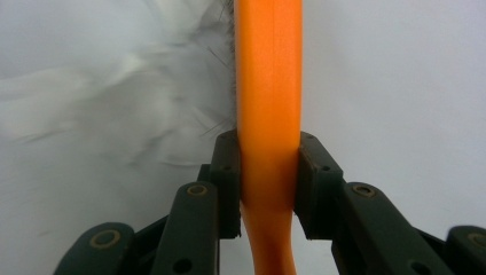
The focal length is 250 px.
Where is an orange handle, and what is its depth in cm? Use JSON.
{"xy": [267, 18], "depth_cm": 7.8}
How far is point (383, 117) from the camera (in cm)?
17.2
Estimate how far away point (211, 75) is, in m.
0.152
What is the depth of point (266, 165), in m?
0.088
